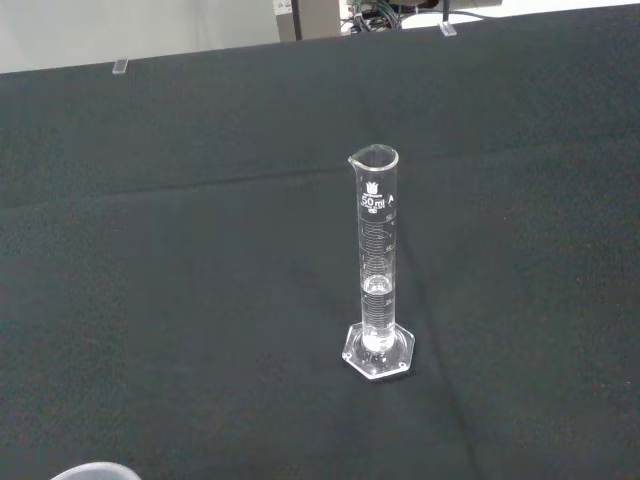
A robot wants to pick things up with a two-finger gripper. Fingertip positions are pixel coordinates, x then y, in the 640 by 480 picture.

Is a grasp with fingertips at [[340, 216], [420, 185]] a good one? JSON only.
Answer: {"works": true}

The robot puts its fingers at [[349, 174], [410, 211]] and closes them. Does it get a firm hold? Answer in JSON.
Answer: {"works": true}

